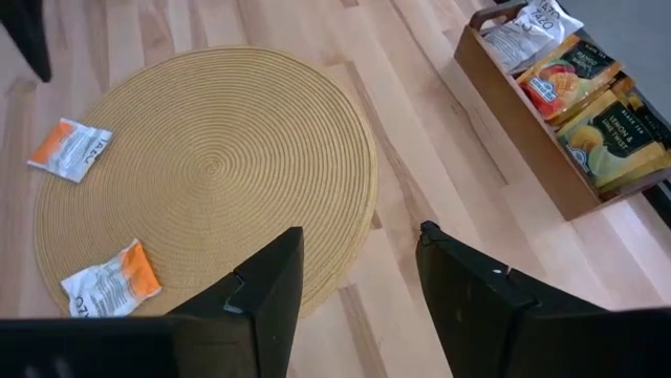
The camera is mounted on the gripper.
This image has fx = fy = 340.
1. how far ahead of the gripper tips is the orange-and-white square tea sachet at pixel (110, 287) along its axis
Reply in plain English.
The orange-and-white square tea sachet at pixel (110, 287) is 16.5 cm ahead.
2. You're trying to reach the orange-and-white square tea sachet at pixel (110, 287). Move left or right? Reply in plain English.
Left, I think.
3. vertical offset, wrist-cam image, gripper line to the orange-and-white square tea sachet at pixel (110, 287)
Reply in plain English.
Shift 14.2 cm down to line up.
